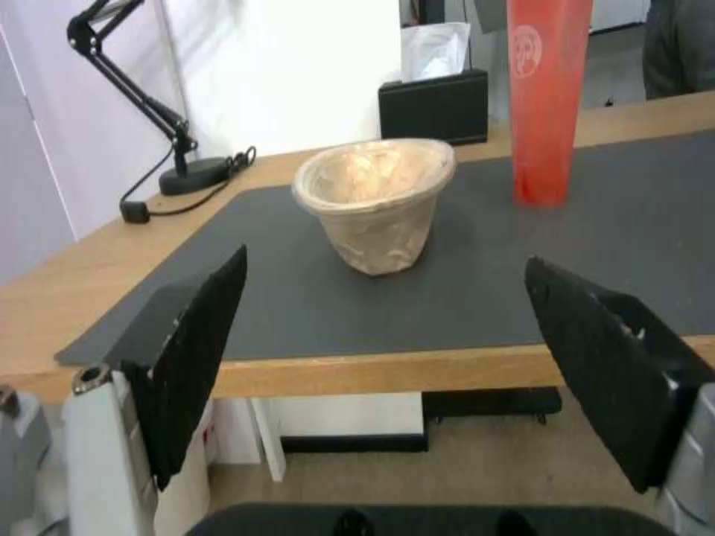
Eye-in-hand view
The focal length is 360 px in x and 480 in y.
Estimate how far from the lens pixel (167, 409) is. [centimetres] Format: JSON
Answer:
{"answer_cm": 8.0}
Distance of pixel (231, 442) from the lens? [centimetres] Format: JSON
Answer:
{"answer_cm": 118.1}
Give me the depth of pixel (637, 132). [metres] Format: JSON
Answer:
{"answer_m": 0.561}
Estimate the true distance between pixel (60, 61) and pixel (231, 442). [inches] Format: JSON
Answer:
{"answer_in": 35.9}
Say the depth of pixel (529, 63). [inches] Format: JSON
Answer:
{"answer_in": 13.8}
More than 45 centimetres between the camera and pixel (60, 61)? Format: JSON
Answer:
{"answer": true}
